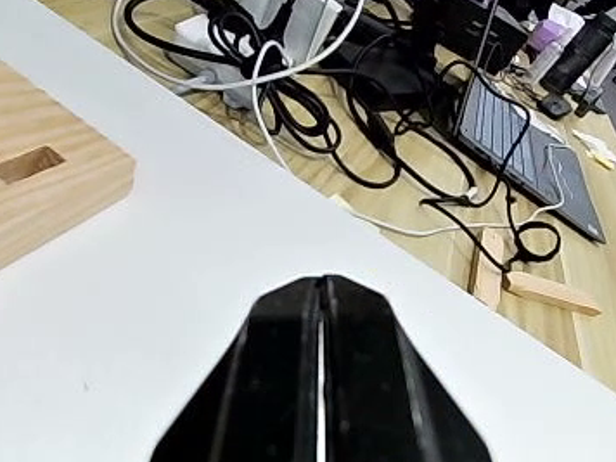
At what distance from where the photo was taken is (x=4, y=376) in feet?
0.66

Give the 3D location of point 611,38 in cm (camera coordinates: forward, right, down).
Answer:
(119.7, 68.7, -43.3)

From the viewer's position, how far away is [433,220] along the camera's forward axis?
0.49 m

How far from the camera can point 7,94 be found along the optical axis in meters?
0.27

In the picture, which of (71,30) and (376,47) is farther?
(376,47)

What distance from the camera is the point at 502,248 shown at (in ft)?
1.66

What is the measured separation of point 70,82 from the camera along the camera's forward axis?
0.35 metres

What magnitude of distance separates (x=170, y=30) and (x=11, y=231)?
0.32 metres

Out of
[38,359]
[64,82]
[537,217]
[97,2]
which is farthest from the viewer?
[537,217]

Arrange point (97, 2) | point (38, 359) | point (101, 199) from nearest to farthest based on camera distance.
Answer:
point (38, 359) < point (101, 199) < point (97, 2)

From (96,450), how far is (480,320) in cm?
28.8

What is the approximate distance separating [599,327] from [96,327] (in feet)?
1.55

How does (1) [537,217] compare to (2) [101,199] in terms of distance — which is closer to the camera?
(2) [101,199]

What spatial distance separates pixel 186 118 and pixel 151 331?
190mm

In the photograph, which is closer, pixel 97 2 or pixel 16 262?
pixel 16 262

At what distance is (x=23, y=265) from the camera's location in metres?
0.24

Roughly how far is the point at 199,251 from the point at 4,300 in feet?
0.34

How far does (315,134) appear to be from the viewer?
0.45 m

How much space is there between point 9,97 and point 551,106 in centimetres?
104.8

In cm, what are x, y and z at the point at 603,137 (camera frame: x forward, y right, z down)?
(120.7, 68.0, -21.4)

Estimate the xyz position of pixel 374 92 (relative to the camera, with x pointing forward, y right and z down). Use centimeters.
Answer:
(59.5, 7.5, -15.5)

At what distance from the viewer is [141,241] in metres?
0.28

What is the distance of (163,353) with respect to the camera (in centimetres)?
24.2
